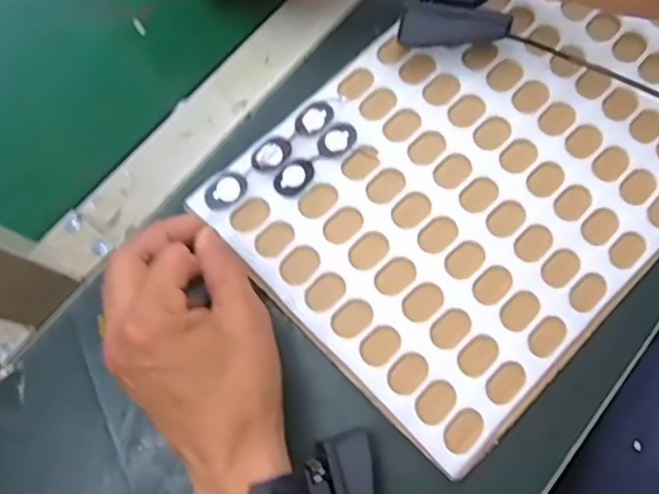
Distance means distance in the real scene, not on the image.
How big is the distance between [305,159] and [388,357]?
0.14m

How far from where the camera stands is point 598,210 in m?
0.36

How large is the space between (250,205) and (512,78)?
201mm

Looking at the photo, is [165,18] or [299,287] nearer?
[299,287]

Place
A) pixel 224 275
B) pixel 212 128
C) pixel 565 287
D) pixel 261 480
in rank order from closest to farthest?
pixel 261 480, pixel 224 275, pixel 565 287, pixel 212 128

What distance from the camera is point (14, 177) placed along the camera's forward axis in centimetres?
38.6

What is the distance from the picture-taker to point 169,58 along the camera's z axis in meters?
0.42

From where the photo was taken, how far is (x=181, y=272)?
295mm

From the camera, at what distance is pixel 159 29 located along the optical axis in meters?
0.42

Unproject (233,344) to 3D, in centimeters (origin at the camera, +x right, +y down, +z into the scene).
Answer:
(-4.8, 4.9, 28.7)

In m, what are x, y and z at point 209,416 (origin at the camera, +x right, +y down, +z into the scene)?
(-0.057, 0.082, 0.277)

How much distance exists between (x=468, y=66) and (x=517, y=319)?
17.7 cm

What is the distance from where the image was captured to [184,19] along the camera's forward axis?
0.43 metres

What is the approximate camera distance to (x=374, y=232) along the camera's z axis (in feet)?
1.19

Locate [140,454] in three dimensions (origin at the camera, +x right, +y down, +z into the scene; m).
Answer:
(-0.112, 0.123, 0.343)

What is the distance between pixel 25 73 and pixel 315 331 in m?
0.28

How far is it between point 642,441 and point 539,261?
118 mm

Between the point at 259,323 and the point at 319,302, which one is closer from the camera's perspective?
the point at 259,323

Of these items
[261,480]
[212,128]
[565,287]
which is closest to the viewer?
[261,480]

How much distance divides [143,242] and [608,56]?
329 mm

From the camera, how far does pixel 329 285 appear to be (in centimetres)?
35.3

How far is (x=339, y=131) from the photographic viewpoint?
379 mm
